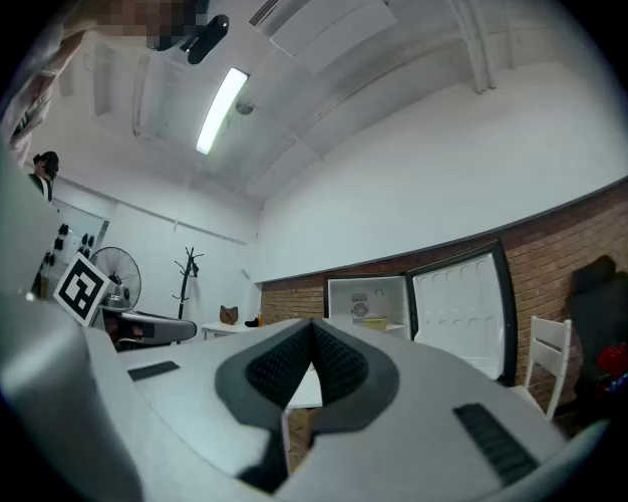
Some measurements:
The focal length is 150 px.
Input: Can you tell how far point (197, 280) is from the camera? Answer in a sentence.
Output: The estimated depth of point (197, 280) from the camera is 188cm.
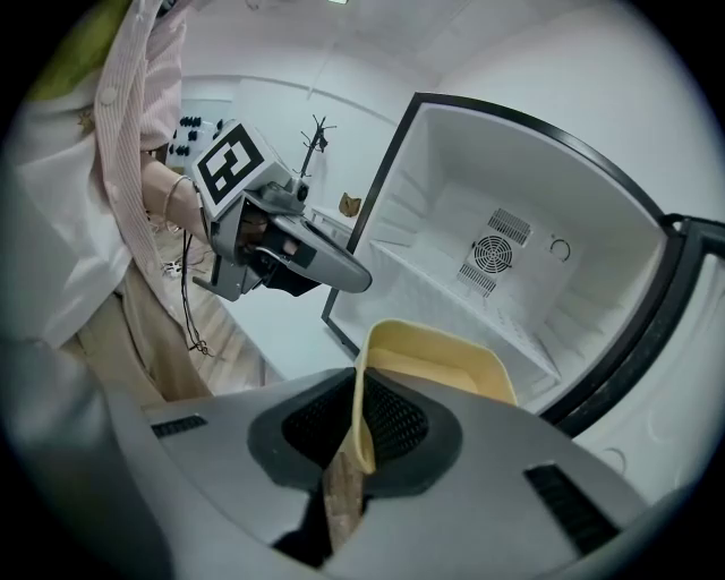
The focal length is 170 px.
Input: Can you tell how far point (354, 340) is from the camera? Answer in a sentence.
Output: The estimated depth of point (354, 340) from the camera is 32cm.
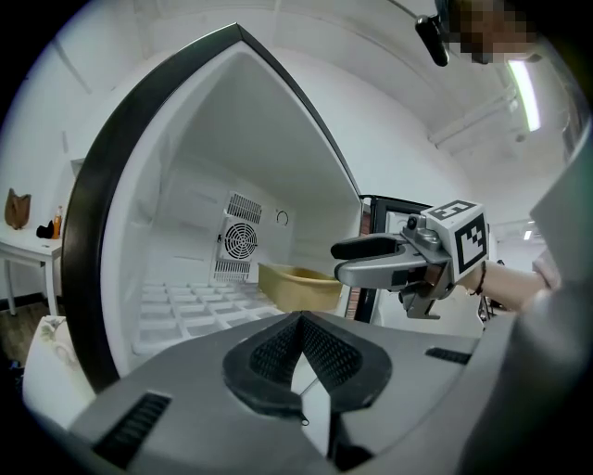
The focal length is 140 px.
Input: Can you tell how far point (189, 230) is from the camera? Answer in a sentence.
Output: The estimated depth of point (189, 230) from the camera is 21cm.
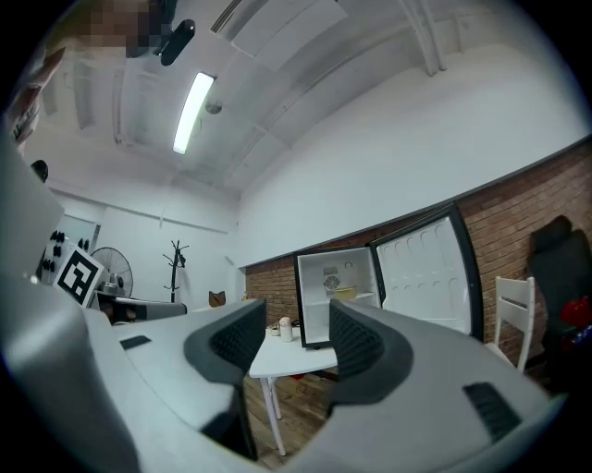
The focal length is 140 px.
Input: Can you tell how far point (198, 191) is from the camera? Answer in a sentence.
Output: The estimated depth of point (198, 191) from the camera is 238cm.
